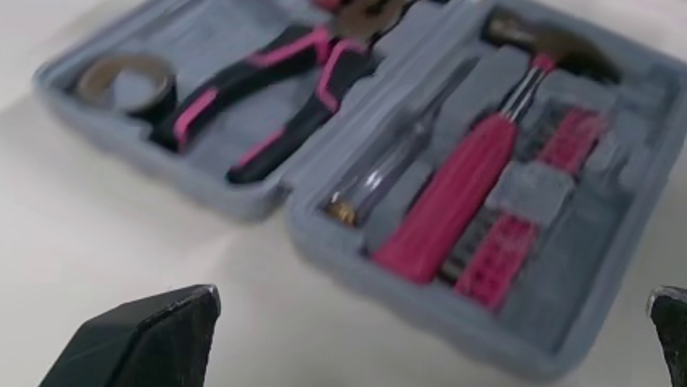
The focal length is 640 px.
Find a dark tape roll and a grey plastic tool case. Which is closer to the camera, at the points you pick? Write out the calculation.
Dark tape roll: pixel (96, 82), depth: about 27.4 cm
Grey plastic tool case: pixel (200, 20), depth: about 30.9 cm
Compare the depths: 27.4 < 30.9
Closer to the camera: dark tape roll
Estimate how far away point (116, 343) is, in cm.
7.2
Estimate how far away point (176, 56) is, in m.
0.292
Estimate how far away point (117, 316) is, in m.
0.079
